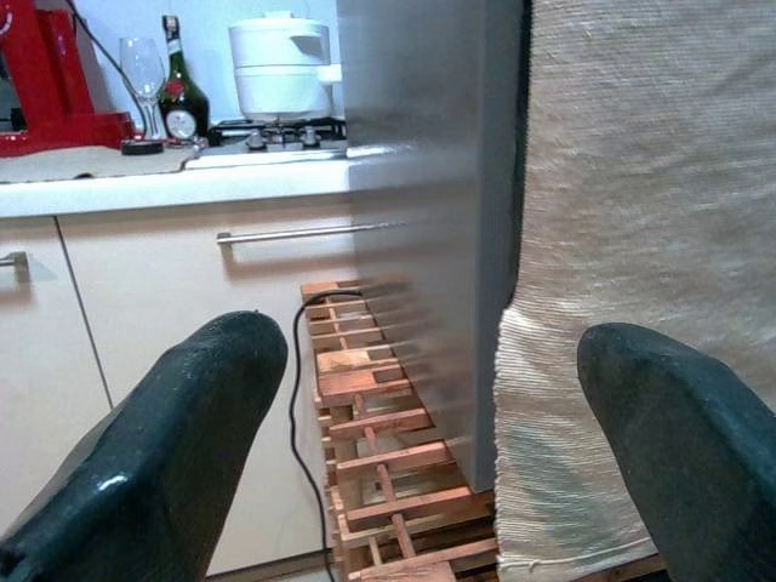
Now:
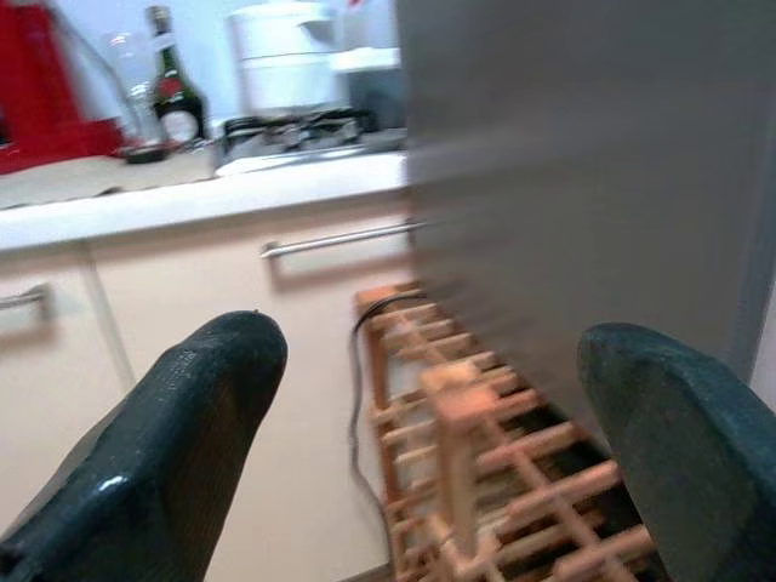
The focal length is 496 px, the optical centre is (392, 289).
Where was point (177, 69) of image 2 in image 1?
[182, 73]
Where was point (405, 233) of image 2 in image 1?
[344, 234]
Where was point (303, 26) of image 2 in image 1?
[292, 39]
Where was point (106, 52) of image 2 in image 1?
[117, 55]
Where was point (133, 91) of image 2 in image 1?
[141, 90]
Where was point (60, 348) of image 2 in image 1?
[27, 309]
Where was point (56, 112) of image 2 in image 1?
[70, 104]
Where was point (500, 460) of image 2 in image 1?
[351, 432]
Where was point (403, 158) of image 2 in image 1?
[348, 165]
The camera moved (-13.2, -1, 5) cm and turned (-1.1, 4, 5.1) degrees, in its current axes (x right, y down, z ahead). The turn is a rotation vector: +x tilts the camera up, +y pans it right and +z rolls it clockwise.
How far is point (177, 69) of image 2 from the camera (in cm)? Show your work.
Same point in image 1: (182, 73)
Lens distortion: small
Corrected for the turn = (182, 73) rotated by (1.1, -4, -5.1) degrees = (118, 76)
Shift in x = 118 - 177 = -59 px
Pixels from centre = 118 - 392 = -274 px
Depth = (focal length · move right - pixels from centre · move ahead) / shift = (496 · (-13.2) - (-274) · 5) / (-59) = (-6547.2 - (-1370)) / (-59) = -5177.2 / (-59) = 87.7 cm
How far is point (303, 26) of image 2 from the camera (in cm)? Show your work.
Same point in image 1: (292, 39)
Lens distortion: small
Corrected for the turn = (292, 39) rotated by (1.1, -4, -5.1) degrees = (231, 34)
Shift in x = 231 - 303 = -72 px
Pixels from centre = 231 - 392 = -161 px
Depth = (focal length · move right - pixels from centre · move ahead) / shift = (496 · (-13.2) - (-161) · 5) / (-72) = (-6547.2 - (-805)) / (-72) = -5742.2 / (-72) = 79.8 cm
